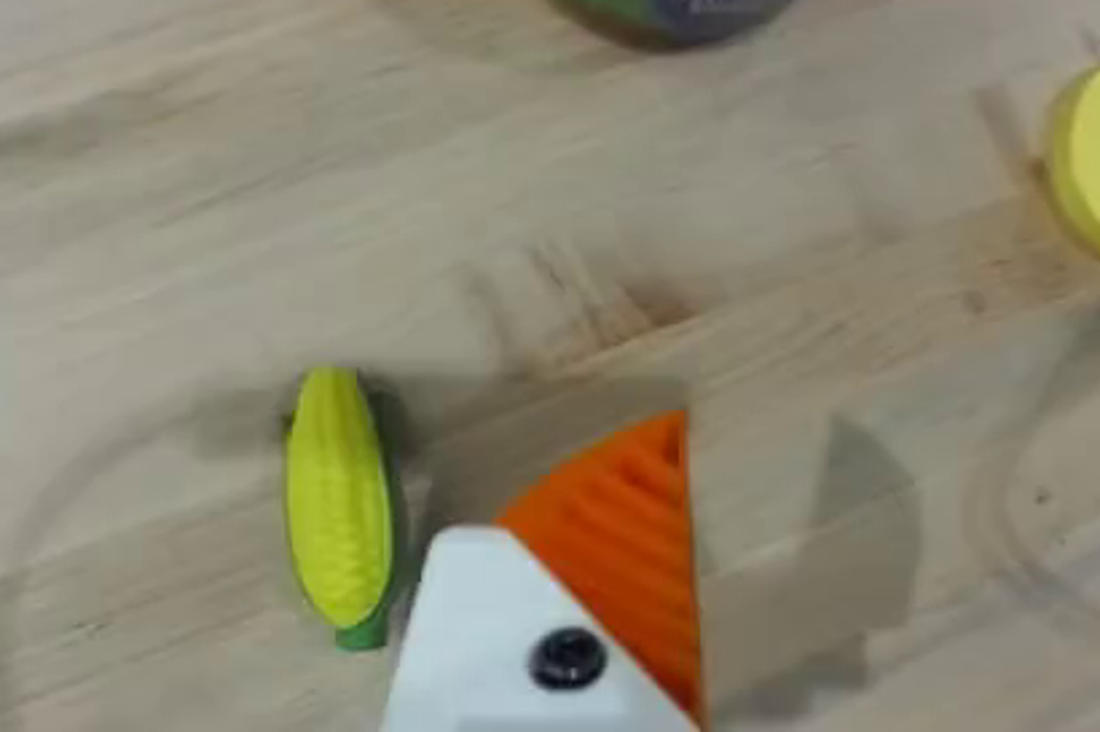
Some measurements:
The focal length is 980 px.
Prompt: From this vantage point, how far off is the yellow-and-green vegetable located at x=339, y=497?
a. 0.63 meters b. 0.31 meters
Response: b. 0.31 meters

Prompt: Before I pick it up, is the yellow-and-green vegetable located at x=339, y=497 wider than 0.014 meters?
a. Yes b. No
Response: a. Yes

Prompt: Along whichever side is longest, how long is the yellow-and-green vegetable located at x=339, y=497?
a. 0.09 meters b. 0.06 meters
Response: a. 0.09 meters

